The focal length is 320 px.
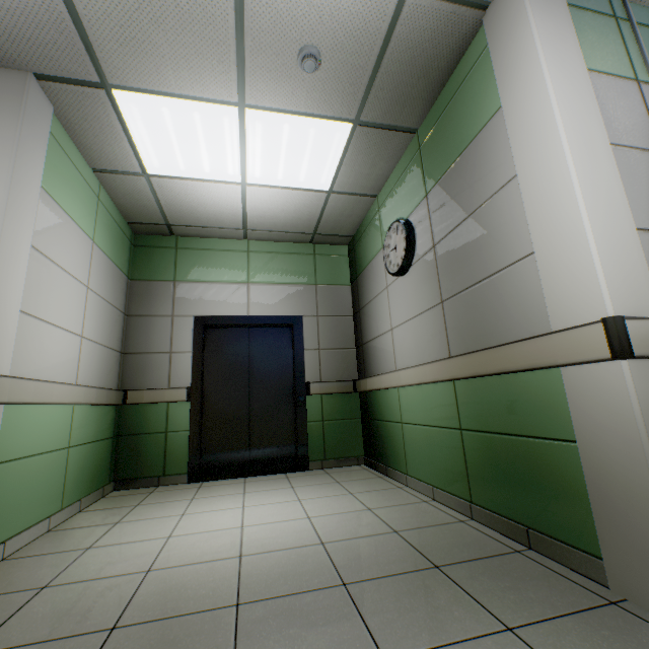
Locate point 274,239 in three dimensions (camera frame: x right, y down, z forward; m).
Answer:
(-0.76, -1.28, 4.91)

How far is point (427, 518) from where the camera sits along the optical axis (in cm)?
236

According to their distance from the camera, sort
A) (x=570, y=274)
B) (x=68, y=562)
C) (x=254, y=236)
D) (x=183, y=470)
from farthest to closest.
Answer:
(x=254, y=236) > (x=183, y=470) > (x=68, y=562) > (x=570, y=274)

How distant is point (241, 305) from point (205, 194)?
152 centimetres

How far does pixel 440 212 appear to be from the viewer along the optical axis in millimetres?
2689

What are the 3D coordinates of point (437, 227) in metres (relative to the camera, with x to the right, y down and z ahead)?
(0.95, -0.82, 2.73)

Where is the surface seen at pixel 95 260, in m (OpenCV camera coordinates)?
(-2.39, -0.67, 3.38)

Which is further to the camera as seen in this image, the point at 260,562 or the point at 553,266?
the point at 260,562

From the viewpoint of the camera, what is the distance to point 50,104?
8.41 ft

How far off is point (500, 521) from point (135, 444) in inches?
153

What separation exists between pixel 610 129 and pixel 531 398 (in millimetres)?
1521

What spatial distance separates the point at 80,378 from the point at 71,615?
2148 mm

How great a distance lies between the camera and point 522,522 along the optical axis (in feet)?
6.19

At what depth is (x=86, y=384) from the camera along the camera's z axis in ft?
10.5

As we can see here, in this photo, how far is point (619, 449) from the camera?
137 cm

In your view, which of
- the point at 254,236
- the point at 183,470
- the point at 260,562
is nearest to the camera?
the point at 260,562

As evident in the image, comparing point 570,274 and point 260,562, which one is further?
point 260,562

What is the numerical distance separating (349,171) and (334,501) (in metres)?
3.31

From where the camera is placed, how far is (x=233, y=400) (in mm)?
4402

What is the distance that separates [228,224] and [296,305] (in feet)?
4.78

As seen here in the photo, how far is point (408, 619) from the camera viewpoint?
1.30 m

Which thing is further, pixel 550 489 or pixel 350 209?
pixel 350 209

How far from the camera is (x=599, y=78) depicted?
6.06 feet
